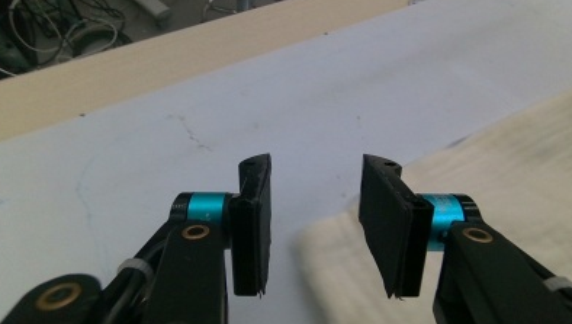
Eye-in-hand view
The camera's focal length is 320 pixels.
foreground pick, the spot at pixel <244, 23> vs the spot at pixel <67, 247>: The spot at pixel <67, 247>
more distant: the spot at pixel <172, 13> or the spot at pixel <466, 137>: The spot at pixel <172, 13>
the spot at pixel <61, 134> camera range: 200 millimeters
